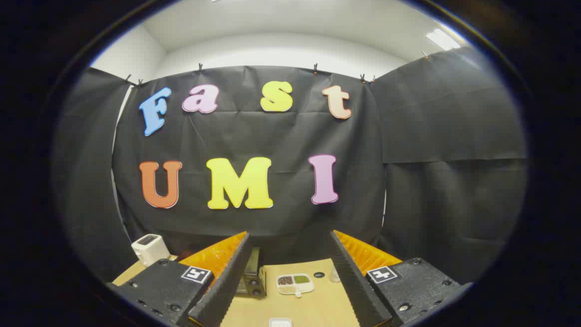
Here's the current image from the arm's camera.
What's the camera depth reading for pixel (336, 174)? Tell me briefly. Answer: 894 millimetres from the camera.
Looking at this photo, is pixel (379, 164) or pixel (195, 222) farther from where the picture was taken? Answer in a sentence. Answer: Pixel (379, 164) is further.
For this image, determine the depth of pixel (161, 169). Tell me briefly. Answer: Depth: 707 millimetres.
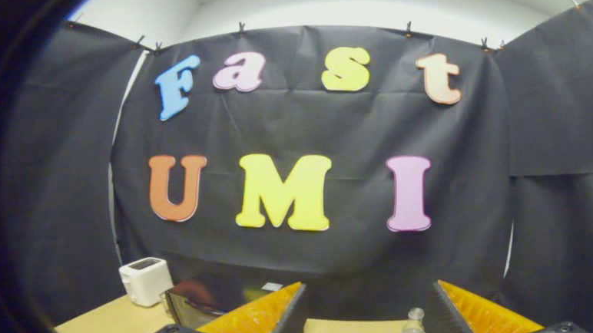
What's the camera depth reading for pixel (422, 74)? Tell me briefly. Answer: 872 millimetres from the camera.
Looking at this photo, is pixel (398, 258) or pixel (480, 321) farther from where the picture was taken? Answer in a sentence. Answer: Pixel (398, 258) is further.
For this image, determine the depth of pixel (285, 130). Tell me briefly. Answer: Depth: 959 millimetres.
